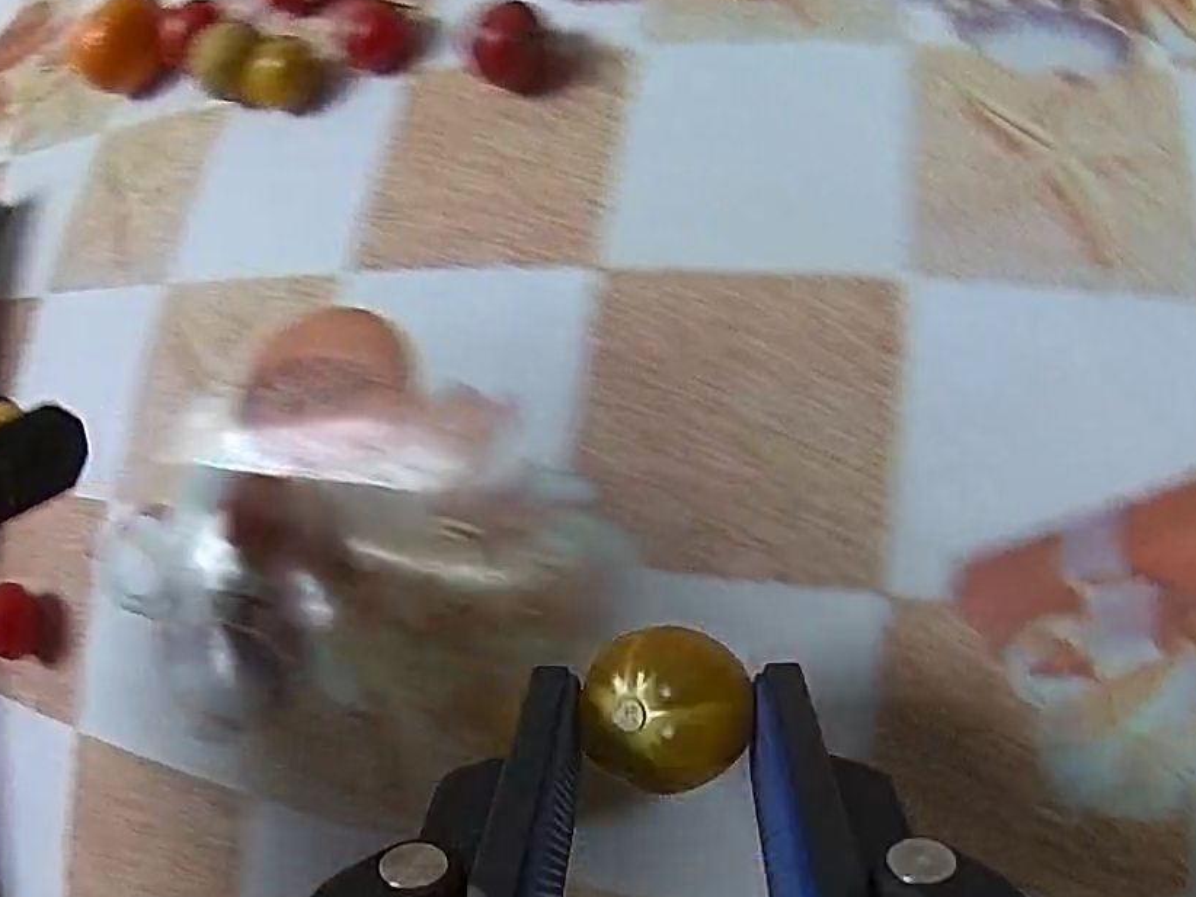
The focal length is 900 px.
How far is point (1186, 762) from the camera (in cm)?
13.9
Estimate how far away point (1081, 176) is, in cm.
17.1
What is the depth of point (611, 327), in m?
0.187
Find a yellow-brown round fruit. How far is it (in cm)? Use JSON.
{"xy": [670, 701], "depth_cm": 11.2}
